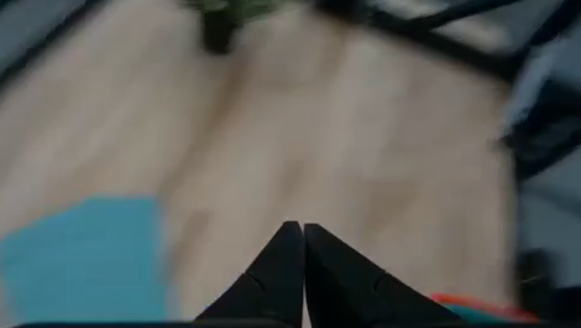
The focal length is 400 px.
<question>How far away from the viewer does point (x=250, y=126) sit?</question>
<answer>Approx. 22.9 inches.</answer>
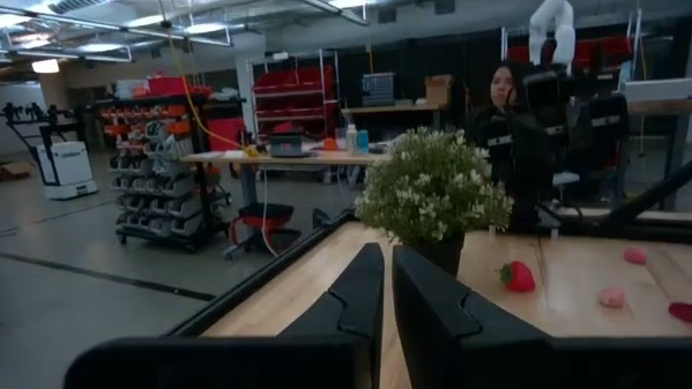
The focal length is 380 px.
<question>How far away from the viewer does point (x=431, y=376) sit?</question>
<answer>Approx. 2.8 inches.</answer>
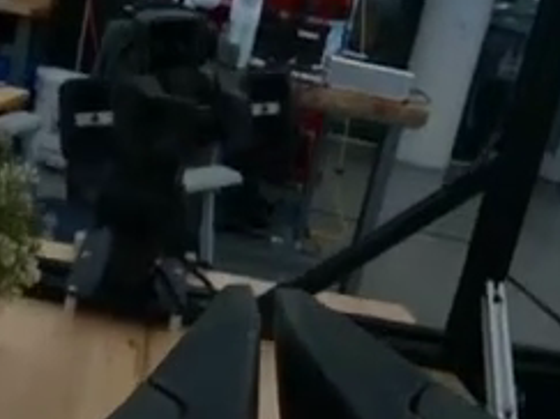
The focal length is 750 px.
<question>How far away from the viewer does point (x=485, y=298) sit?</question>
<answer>Approx. 32.3 inches.</answer>
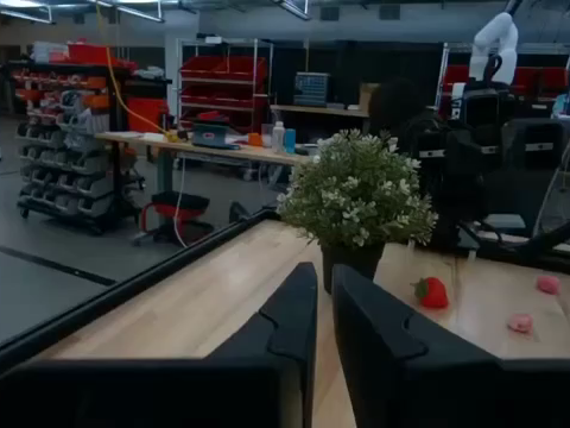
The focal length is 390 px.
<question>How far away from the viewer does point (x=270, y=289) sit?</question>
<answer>Approx. 21.3 inches.</answer>
